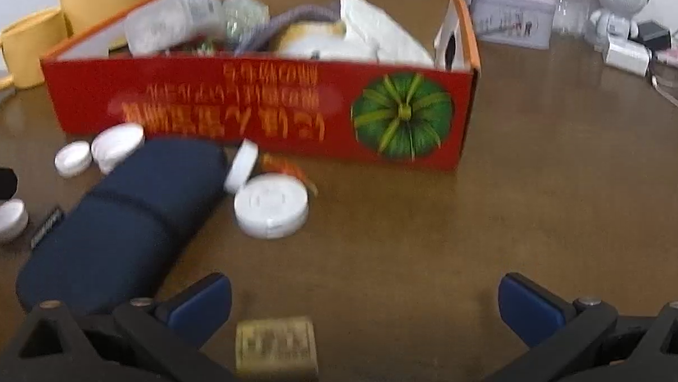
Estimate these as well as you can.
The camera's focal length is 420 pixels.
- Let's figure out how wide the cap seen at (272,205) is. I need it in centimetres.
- Just about 4 centimetres.
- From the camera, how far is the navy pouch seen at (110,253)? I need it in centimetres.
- It's 16 centimetres away.
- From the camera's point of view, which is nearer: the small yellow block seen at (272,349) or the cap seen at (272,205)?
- It's the small yellow block.
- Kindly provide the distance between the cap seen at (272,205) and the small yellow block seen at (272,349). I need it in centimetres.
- They're about 9 centimetres apart.
